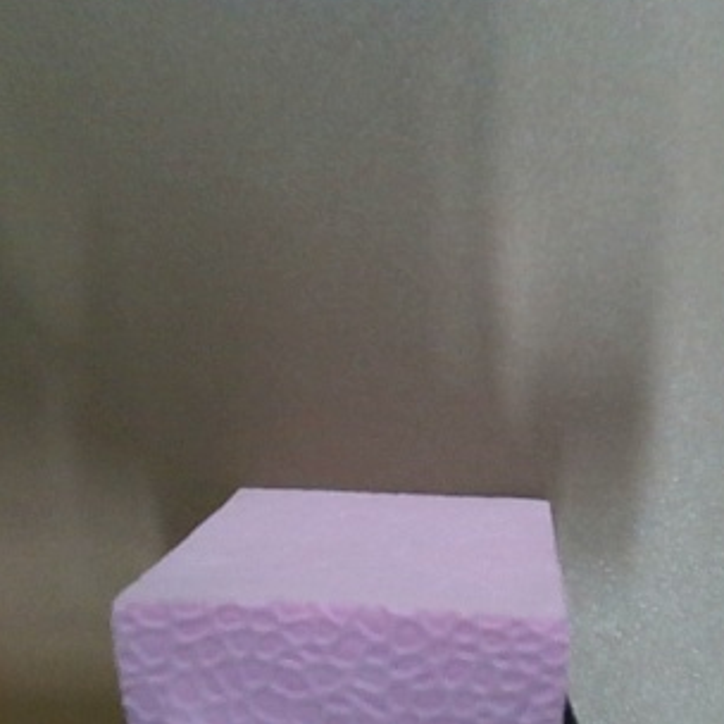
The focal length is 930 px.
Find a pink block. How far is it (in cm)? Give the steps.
Position in the image: (346, 658)
Edges: (129, 722), (560, 722)
Size in pixels = 560 - 129 = 431 px
Actual size ~ 5.6 cm
Distance from the camera = focal length * actual size / size in pixels = 930 * 5.6 / 431 = 12.1 cm
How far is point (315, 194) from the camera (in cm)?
16.5
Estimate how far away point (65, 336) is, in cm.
17.3
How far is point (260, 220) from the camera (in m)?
0.167
